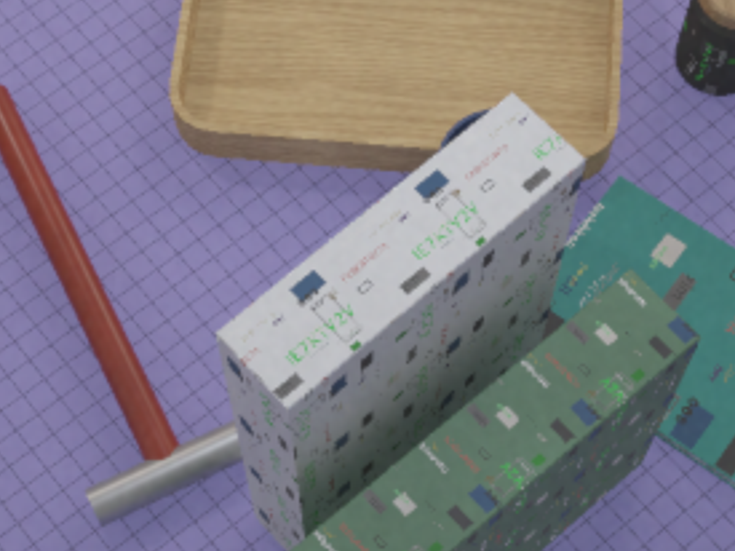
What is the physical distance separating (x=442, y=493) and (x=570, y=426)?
0.08 meters

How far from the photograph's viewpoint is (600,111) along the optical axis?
46.81 inches

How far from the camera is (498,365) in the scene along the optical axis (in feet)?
3.29

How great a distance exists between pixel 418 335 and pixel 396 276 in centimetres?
4.9

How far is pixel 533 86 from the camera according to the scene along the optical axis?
1.20m

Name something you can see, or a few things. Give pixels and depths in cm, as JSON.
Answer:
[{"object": "jar", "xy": [730, 22], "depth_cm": 111.5}, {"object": "box", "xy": [399, 319], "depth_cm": 79.8}, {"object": "hammer", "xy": [102, 335], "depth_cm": 109.1}, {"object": "tray", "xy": [391, 36], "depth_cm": 121.6}]

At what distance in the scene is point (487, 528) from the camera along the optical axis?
861mm

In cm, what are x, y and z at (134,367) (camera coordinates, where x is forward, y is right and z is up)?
(108.3, -15.3, -6.1)

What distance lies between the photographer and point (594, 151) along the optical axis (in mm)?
1137

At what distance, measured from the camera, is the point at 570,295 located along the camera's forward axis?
111.9 centimetres

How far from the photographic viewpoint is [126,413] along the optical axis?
3.519 feet

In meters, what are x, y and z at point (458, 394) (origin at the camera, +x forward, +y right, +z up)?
(0.985, 0.054, -0.071)

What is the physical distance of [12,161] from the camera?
114.9cm
